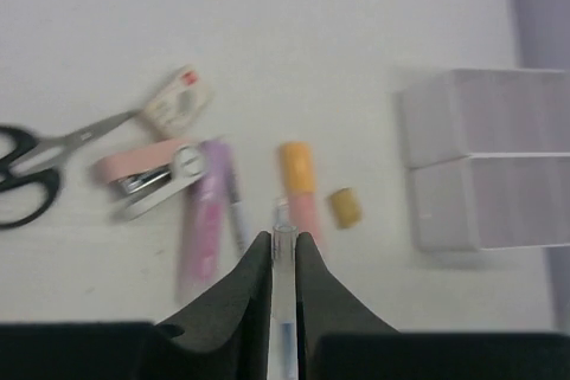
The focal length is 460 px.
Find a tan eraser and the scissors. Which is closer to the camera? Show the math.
Tan eraser: at (345, 208), depth ≈ 42.1 cm
Scissors: at (1, 169), depth ≈ 25.8 cm
Compare the depths: 25.8 < 42.1
Closer to the camera: scissors
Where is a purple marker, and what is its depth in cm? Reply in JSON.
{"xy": [207, 216], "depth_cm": 32.4}
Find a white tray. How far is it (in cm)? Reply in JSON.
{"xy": [500, 156], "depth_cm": 46.7}
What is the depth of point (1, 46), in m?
0.272
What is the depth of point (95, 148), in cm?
29.7
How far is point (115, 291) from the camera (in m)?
0.289
